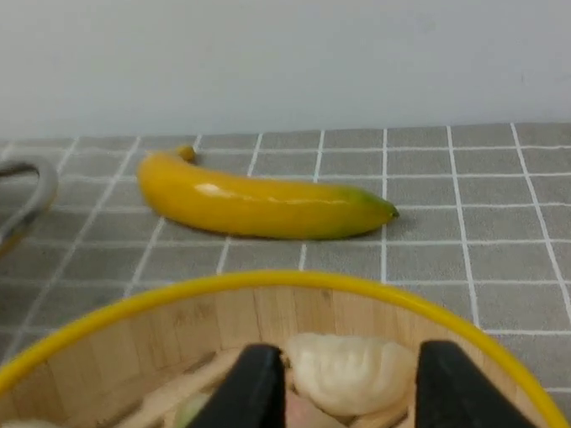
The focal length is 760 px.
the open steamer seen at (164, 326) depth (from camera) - 0.333 metres
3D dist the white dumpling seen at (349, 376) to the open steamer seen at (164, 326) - 0.084 metres
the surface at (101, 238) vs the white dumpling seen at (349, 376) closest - the white dumpling seen at (349, 376)
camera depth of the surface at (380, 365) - 0.307 metres
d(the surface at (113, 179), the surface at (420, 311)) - 0.277 metres
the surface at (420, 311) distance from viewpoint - 0.314 metres
